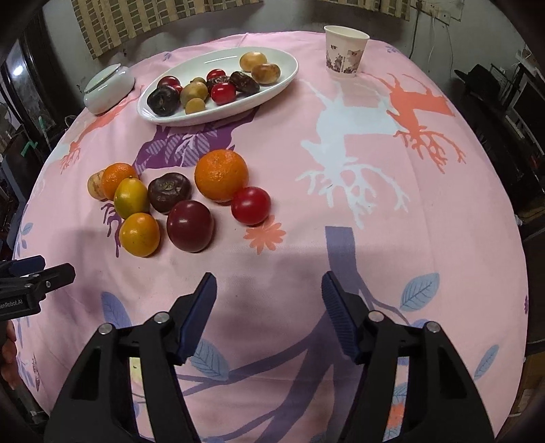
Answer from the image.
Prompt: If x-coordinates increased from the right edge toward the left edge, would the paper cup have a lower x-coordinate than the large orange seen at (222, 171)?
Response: yes

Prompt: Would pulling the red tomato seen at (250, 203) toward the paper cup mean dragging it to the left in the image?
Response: no

